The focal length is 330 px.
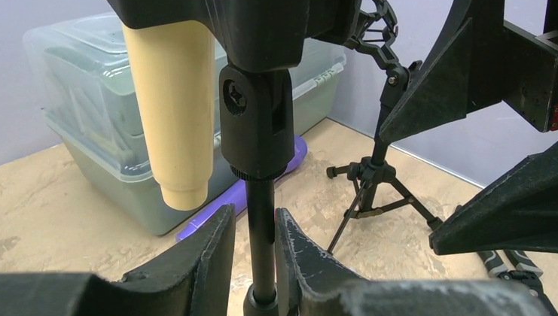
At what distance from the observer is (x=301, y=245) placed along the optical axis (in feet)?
0.312

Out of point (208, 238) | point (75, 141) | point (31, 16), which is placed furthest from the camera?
point (31, 16)

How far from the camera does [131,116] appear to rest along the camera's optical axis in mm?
291

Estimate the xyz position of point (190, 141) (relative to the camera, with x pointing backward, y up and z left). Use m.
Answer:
(-0.140, 0.007, 0.038)

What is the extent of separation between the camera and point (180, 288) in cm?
6.2

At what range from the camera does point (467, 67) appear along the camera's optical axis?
0.194 meters

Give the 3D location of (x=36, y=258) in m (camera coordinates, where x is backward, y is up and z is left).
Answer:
(-0.362, -0.116, 0.279)

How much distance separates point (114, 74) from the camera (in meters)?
0.270

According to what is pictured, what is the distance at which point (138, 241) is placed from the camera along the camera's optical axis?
385 millimetres

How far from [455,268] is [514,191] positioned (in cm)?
28.4

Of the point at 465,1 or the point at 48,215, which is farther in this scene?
the point at 48,215

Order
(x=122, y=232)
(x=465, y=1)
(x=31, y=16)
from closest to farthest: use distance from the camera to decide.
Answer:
(x=465, y=1), (x=122, y=232), (x=31, y=16)

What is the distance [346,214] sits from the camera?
36.0cm

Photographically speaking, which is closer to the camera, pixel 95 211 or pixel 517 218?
pixel 517 218

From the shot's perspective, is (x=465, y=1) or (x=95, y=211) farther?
(x=95, y=211)

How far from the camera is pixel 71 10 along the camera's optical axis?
48.6 centimetres

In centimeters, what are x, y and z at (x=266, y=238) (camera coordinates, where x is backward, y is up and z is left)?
(-13.8, -3.4, 0.6)

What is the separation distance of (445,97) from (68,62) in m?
0.324

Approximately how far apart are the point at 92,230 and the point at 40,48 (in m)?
0.217

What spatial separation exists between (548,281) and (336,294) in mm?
439

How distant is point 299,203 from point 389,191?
13.2 centimetres

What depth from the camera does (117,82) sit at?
0.892 feet

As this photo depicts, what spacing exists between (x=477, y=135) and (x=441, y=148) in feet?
0.196
